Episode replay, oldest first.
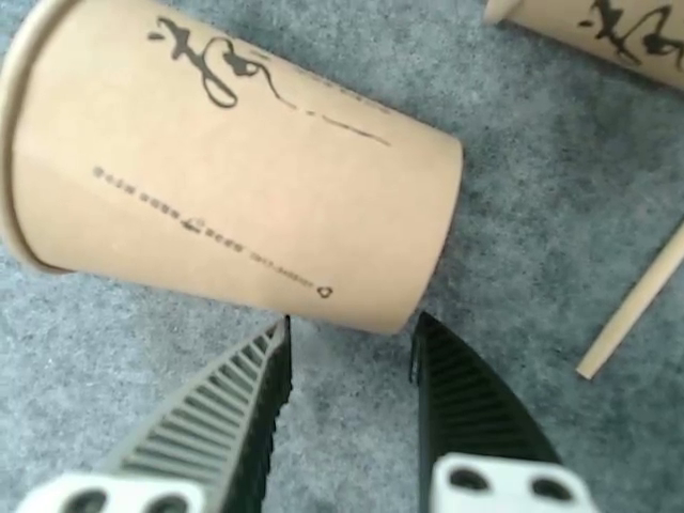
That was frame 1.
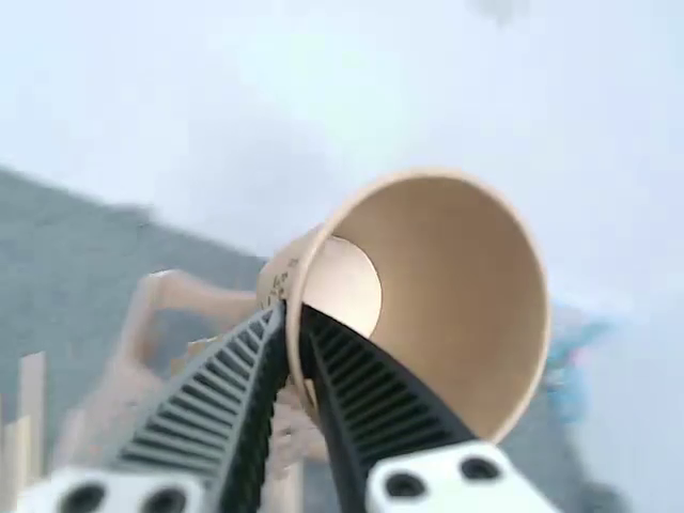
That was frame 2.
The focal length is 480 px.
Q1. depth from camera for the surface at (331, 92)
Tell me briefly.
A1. Approximately 420 mm.

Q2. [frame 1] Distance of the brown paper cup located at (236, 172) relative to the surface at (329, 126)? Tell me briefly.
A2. Somewhere around 21 mm.

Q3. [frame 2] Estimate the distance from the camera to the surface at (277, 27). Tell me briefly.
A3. Around 375 mm.

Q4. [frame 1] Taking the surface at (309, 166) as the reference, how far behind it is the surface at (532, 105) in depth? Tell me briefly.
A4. by 54 mm

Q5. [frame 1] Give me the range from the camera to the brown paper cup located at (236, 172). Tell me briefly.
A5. 94 mm from the camera.

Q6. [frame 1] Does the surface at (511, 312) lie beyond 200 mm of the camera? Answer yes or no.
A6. no

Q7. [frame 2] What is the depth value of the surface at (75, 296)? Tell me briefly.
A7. The depth is 439 mm.

